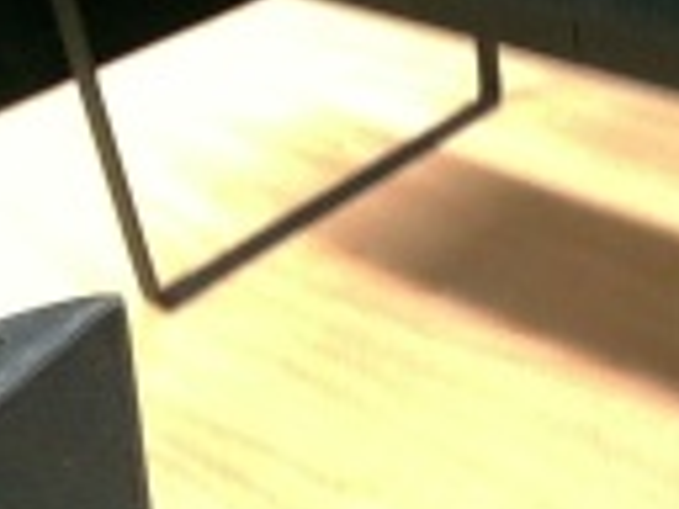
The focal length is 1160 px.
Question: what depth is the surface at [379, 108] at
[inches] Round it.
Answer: 18 inches

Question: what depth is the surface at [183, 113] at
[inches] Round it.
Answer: 19 inches

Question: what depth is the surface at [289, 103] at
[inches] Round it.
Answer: 19 inches

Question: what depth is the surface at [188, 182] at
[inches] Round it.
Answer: 17 inches

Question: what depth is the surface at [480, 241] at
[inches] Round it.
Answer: 14 inches

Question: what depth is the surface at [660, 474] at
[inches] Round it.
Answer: 11 inches

